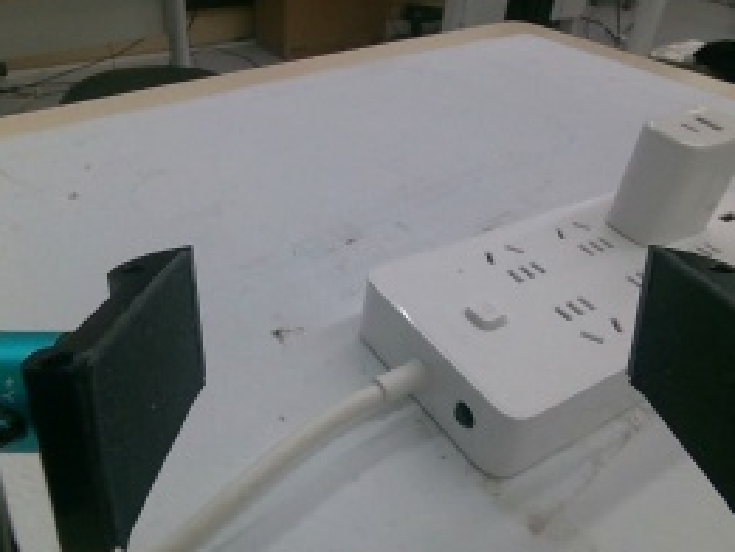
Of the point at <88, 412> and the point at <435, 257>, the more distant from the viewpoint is the point at <435, 257>.
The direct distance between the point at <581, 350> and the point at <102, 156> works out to 292 mm.
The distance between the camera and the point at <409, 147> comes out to 402 mm.
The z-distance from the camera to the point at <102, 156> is 361 mm.
